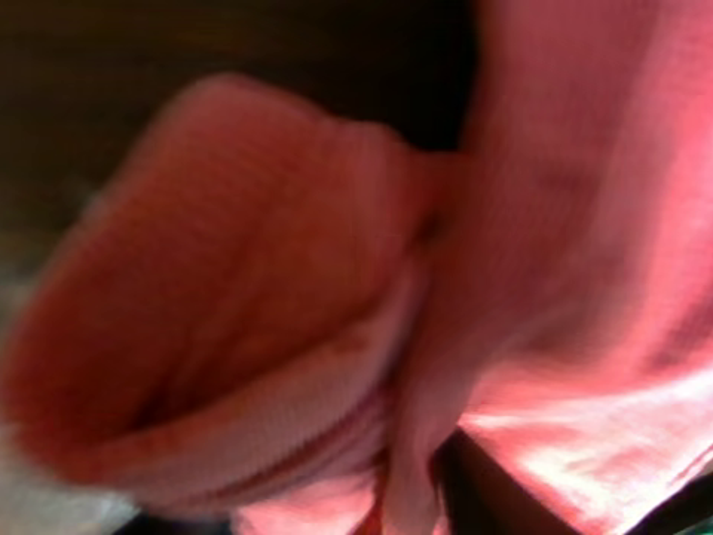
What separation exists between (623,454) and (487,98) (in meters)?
0.117

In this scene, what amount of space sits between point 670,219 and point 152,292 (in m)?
0.089

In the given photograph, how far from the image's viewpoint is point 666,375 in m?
0.116

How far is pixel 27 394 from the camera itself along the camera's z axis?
66 millimetres

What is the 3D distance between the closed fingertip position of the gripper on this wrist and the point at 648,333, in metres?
0.070

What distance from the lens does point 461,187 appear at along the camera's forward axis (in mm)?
70

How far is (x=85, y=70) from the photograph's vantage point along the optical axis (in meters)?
0.054

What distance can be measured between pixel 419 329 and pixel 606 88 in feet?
0.144

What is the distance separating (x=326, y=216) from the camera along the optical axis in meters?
0.062

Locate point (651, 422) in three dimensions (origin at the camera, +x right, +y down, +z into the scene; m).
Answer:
(0.081, 0.043, 0.133)

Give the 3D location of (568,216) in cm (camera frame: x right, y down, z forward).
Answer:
(3.3, -0.8, 7.6)

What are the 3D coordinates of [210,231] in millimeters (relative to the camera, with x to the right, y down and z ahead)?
(-18, -5, 60)

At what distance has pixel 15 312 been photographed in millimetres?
68

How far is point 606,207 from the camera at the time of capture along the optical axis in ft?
0.261

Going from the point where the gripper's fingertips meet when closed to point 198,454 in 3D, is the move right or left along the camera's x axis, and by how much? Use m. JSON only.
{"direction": "left", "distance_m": 0.018}

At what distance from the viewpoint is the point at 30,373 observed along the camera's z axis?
0.212 feet

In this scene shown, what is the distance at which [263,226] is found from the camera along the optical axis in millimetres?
61

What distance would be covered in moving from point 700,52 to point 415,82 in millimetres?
42

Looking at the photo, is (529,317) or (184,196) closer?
(184,196)

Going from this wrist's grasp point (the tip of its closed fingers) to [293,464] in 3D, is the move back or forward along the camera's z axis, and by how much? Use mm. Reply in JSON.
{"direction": "back", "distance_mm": 22}

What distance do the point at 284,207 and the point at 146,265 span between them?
0.019 m

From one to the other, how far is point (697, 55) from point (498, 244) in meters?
0.040

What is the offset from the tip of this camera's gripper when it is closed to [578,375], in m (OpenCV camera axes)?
(0.049, -0.012, 0.004)
